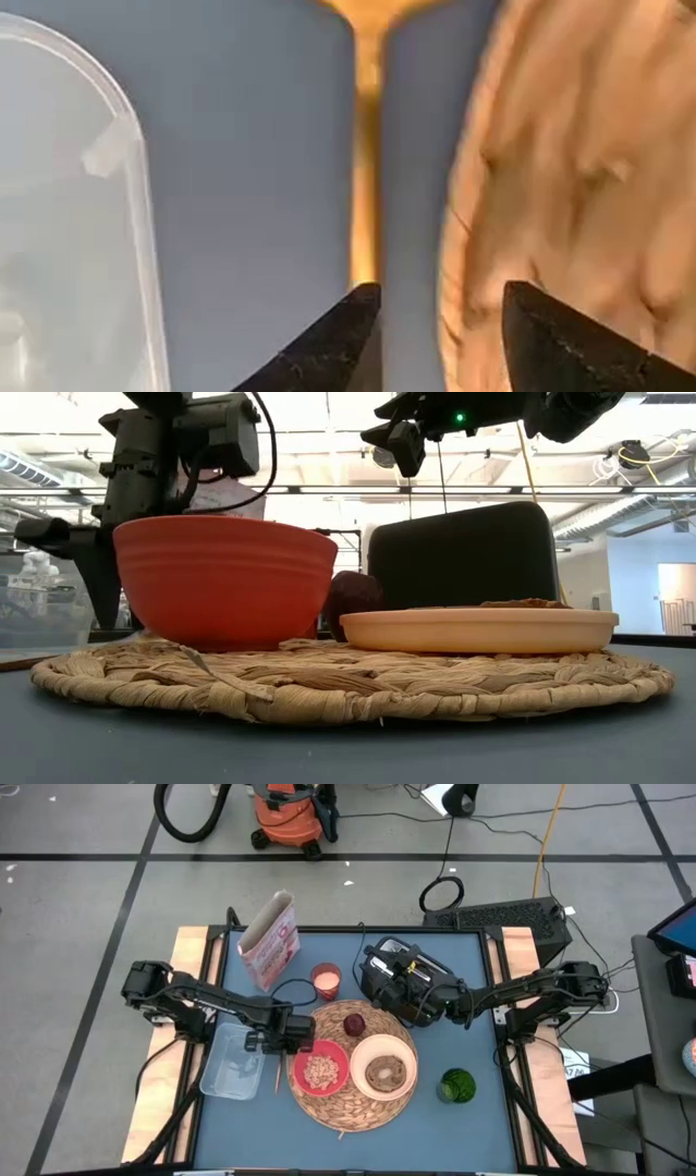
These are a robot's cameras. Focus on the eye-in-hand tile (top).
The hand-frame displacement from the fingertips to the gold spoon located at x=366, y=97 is 2 cm to the left, 4 cm up and 1 cm forward.
